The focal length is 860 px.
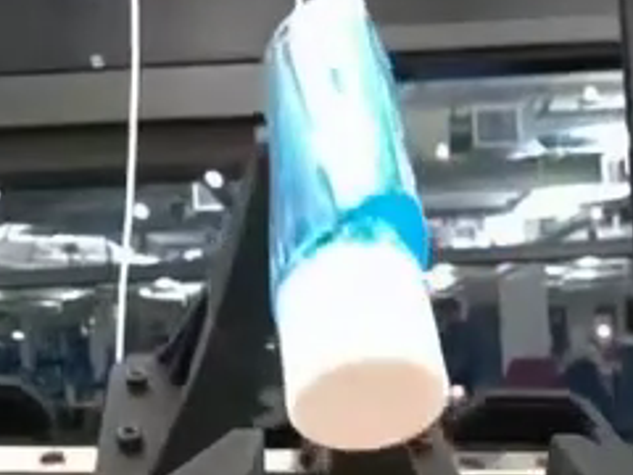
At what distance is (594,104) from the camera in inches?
124.99

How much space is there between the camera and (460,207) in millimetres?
3187

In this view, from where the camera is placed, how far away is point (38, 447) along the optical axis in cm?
19.9

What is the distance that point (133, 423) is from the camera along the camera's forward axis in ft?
0.635

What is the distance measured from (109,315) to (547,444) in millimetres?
3236

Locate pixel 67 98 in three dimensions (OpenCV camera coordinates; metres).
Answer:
(-0.937, -0.514, 3.280)

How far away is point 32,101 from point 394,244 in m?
3.367

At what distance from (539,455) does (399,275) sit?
0.108 metres

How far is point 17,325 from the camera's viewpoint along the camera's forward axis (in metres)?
3.351

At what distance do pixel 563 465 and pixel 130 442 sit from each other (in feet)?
0.382

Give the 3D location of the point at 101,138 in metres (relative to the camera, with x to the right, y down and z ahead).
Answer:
(-0.824, -0.372, 3.332)

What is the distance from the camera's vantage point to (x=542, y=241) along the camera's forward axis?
3.166m

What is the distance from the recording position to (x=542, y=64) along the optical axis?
10.440 ft

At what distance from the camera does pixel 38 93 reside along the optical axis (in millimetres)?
3287

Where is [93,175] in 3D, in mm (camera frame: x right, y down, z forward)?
(-870, -235, 3379)

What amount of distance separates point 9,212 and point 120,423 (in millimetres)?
3412

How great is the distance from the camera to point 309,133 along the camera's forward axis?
0.157 meters
